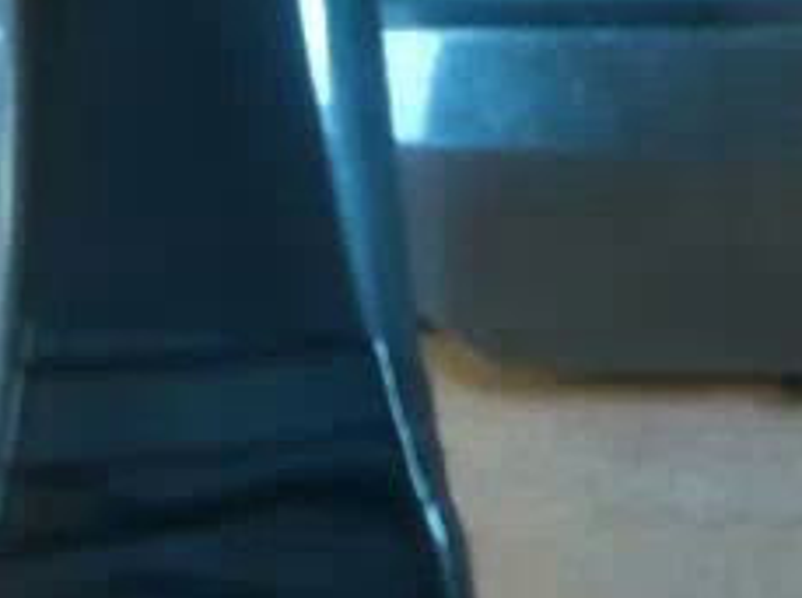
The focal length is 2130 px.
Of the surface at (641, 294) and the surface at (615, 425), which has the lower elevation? surface at (615, 425)
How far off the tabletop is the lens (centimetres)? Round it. 24
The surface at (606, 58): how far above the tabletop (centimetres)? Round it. 6
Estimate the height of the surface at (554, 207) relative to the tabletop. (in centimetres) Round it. 4
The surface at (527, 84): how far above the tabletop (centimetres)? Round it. 5
